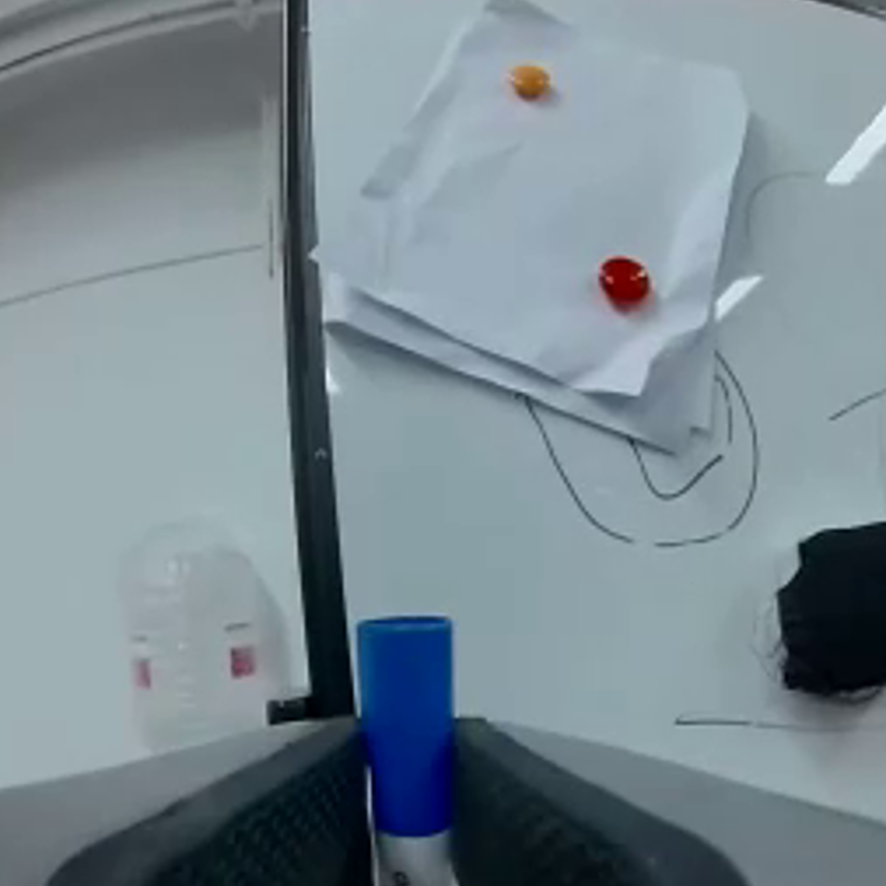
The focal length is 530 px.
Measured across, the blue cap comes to 18 mm.
